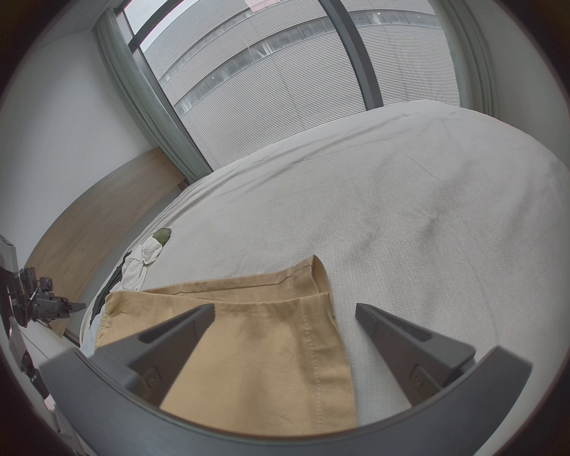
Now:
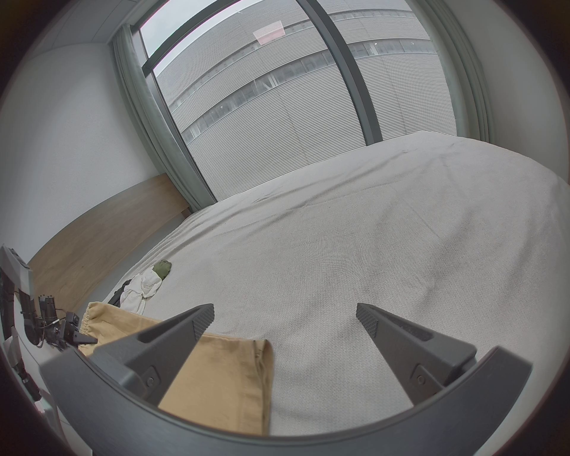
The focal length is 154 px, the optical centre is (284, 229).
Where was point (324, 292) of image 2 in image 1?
[325, 227]
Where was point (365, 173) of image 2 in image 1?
[365, 131]
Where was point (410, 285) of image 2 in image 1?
[412, 216]
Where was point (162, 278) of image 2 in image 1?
[162, 244]
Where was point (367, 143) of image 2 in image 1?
[367, 108]
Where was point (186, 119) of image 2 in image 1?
[176, 92]
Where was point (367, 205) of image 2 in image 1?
[366, 155]
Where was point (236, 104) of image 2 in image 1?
[228, 73]
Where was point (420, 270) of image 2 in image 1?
[421, 205]
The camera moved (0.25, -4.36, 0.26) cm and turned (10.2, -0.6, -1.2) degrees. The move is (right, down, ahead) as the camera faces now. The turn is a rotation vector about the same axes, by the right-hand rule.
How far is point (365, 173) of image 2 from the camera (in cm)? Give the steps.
Same point in image 1: (365, 131)
Lens distortion: too large to triangulate
Depth by eye ~ 41.8 cm
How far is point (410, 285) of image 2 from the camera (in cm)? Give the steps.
Same point in image 1: (412, 216)
Lens distortion: too large to triangulate
Depth by eye ~ 12.4 cm
